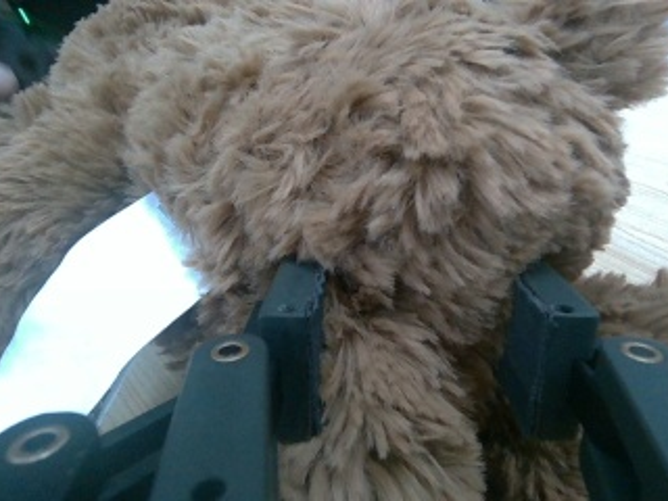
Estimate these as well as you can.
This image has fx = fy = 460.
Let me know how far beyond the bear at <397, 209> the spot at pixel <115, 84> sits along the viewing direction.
2.9 in
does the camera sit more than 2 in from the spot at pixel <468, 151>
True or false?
true
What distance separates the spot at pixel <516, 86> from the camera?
3.3 in
